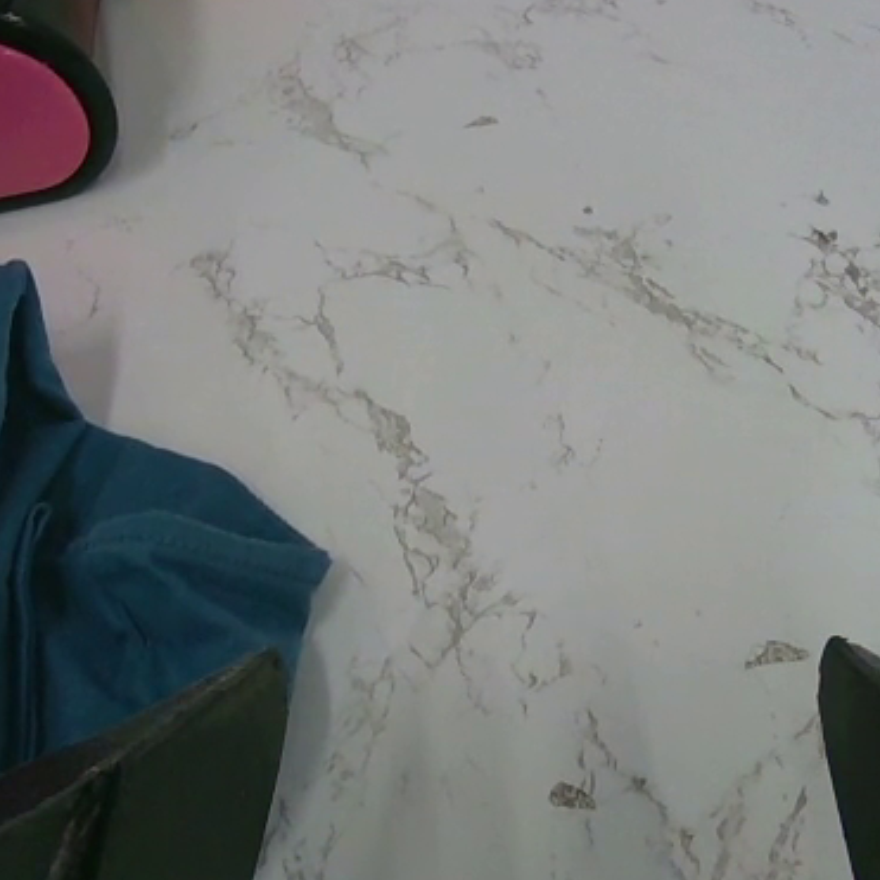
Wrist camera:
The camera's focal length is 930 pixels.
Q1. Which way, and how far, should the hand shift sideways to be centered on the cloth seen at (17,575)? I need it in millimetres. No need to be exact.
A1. left: 126

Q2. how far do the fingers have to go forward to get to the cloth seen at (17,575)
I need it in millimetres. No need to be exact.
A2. 54

